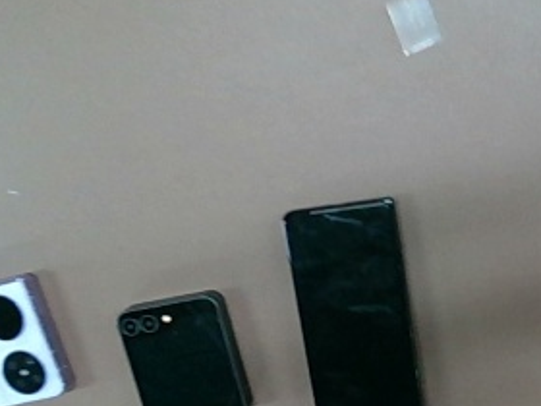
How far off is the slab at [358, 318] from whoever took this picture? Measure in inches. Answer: 18.2 inches.
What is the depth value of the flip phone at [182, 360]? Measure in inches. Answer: 19.6 inches.
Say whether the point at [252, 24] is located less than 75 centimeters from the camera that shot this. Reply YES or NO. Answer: YES.
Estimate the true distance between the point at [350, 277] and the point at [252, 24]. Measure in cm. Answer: 16.2 centimeters.
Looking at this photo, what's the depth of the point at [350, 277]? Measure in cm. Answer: 46.0 centimeters.
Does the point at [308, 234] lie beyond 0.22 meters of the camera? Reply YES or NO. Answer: YES.
